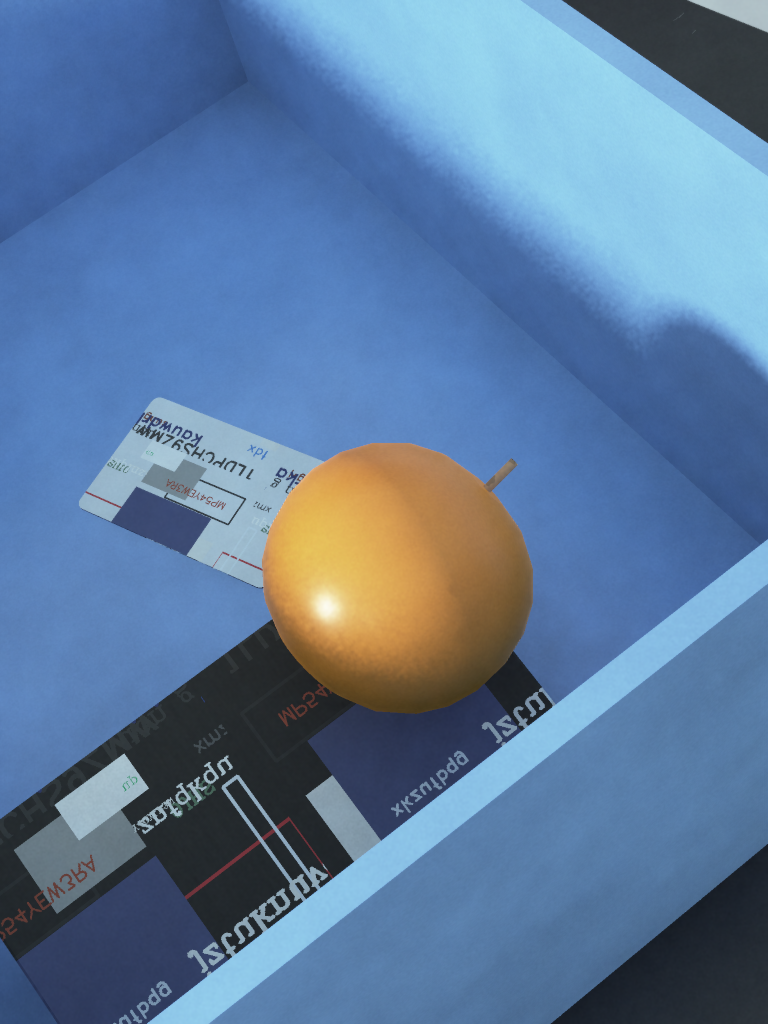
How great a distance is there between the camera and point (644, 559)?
0.47 meters

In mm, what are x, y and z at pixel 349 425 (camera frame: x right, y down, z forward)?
(-13, -32, 523)

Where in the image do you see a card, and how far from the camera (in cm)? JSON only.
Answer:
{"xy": [198, 487], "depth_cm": 52.1}

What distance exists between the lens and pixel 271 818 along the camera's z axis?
39.5 cm

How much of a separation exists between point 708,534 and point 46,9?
32.2cm

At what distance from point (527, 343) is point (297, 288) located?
0.10 meters

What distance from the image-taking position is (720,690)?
300 millimetres

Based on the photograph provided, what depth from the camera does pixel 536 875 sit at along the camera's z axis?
308 millimetres

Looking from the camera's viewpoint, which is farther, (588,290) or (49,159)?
(49,159)

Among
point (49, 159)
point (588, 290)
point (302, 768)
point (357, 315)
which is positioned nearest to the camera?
point (302, 768)

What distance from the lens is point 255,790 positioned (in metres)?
0.40

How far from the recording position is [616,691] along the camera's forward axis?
27.0 cm

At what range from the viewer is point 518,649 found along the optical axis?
1.519 ft

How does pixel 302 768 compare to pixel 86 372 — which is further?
pixel 86 372

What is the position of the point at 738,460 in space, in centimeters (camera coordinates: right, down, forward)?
(10.9, -1.6, 43.9)

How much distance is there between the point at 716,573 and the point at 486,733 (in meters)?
0.11

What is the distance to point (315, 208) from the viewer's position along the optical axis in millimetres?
584

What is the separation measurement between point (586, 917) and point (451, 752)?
65mm
